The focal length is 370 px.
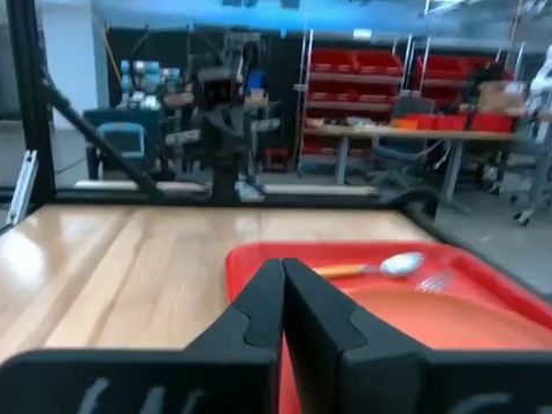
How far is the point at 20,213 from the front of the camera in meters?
0.610

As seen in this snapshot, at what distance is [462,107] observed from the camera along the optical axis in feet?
9.865

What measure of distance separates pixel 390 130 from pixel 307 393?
2947 millimetres

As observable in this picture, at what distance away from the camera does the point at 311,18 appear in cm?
398.8

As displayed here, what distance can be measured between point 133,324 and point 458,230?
2.600 m

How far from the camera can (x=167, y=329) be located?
37.1cm

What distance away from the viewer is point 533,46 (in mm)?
3893

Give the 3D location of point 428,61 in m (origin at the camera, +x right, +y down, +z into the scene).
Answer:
(1.379, -1.326, 3.550)

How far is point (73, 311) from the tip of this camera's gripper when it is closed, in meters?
0.363

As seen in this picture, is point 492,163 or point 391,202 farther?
point 492,163

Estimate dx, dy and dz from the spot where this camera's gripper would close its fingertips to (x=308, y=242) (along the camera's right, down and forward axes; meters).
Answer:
(0.046, 0.033, 0.447)

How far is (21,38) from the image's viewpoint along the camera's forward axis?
0.585 m

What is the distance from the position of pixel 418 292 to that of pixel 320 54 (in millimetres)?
3378

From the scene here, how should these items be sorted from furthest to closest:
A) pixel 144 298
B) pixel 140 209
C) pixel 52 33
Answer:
pixel 52 33 → pixel 140 209 → pixel 144 298

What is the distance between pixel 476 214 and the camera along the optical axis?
2940 millimetres

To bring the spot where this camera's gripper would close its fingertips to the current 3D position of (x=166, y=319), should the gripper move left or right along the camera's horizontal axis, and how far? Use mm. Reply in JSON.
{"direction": "left", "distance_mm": 117}

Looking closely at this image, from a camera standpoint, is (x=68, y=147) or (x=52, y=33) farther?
(x=52, y=33)

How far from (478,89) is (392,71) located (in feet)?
2.320

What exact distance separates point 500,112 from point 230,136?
300.5 centimetres

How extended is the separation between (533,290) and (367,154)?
3.091 metres

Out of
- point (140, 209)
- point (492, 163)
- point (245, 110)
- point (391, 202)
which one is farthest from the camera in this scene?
point (492, 163)

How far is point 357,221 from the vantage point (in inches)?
27.86

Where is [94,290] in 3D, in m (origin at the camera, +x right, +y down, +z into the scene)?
(-0.214, 0.099, 0.426)

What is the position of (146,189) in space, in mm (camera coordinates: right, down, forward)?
(-255, -35, 721)

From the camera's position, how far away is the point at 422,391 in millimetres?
39

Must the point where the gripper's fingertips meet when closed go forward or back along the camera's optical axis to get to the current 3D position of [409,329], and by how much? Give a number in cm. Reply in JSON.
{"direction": "forward", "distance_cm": 27.7}

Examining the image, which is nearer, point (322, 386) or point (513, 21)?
point (322, 386)
